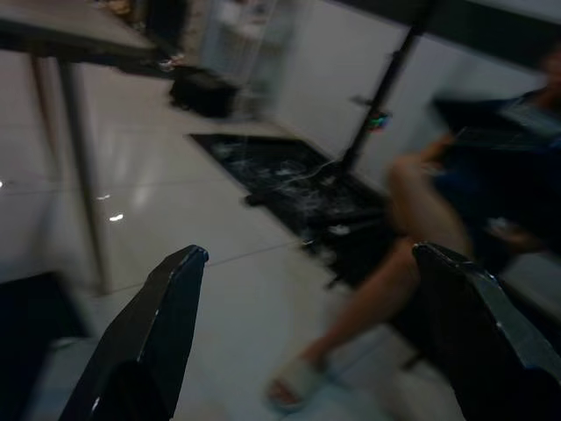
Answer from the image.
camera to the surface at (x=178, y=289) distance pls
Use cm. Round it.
8
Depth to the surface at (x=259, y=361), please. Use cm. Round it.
100
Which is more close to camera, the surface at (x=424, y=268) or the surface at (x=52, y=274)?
surface at (x=424, y=268)
